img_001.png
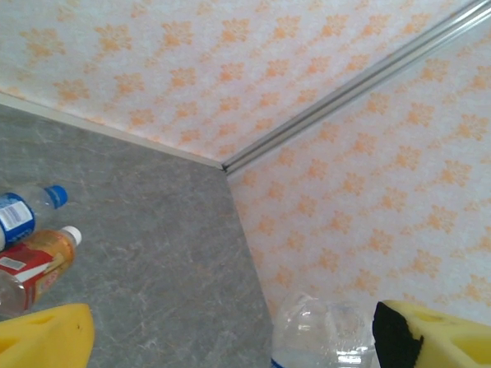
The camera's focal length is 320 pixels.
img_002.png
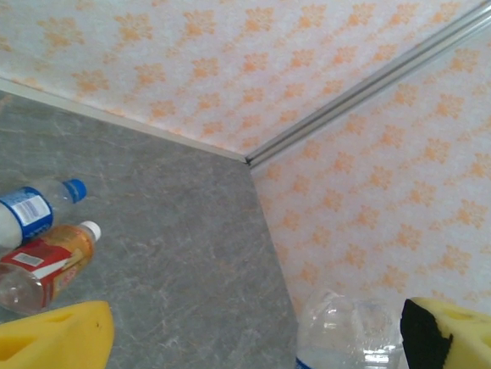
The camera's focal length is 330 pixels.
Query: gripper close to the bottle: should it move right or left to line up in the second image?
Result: left
